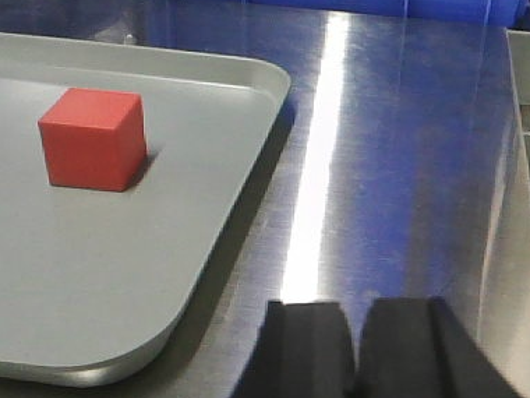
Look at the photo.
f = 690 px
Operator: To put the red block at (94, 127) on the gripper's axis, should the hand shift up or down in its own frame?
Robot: Down.
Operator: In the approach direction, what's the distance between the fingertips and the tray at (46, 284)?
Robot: 14.3 cm.
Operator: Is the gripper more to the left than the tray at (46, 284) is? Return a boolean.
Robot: False
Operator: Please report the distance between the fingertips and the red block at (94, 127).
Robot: 23.2 cm.
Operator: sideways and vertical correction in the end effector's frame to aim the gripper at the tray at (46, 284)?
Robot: 12.3 cm to the left / 7.6 cm down.
